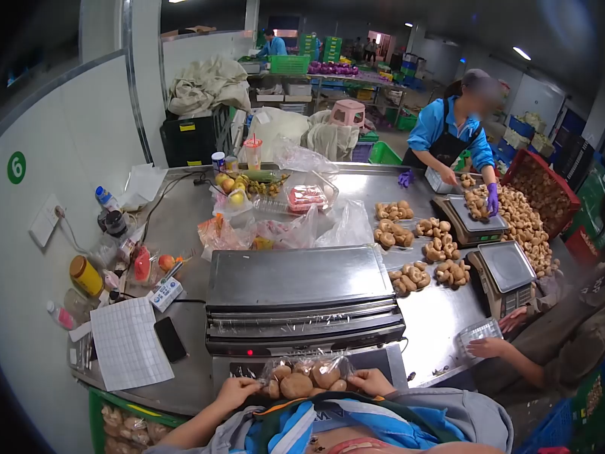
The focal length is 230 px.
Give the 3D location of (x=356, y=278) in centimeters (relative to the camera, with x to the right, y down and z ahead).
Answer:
(14.2, 13.8, 60.4)

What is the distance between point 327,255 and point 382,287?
0.579ft

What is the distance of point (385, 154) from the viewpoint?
9.707 ft

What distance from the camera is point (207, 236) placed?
800 mm

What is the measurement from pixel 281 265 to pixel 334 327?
215 millimetres

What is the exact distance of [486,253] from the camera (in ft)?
2.61

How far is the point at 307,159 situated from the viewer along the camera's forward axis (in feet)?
3.72

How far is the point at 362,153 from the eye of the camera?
2.24 metres

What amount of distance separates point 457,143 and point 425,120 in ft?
0.87

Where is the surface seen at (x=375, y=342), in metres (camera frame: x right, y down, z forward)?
(0.179, 0.298, 0.524)

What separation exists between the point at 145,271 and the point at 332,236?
28.51 inches

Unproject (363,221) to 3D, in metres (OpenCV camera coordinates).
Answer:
(0.249, -0.022, 0.926)

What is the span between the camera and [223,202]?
973mm

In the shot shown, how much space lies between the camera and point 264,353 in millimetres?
502

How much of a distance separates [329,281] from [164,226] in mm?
803

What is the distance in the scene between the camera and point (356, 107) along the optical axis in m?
1.95

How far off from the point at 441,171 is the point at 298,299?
1044 millimetres

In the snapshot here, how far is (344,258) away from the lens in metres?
0.64
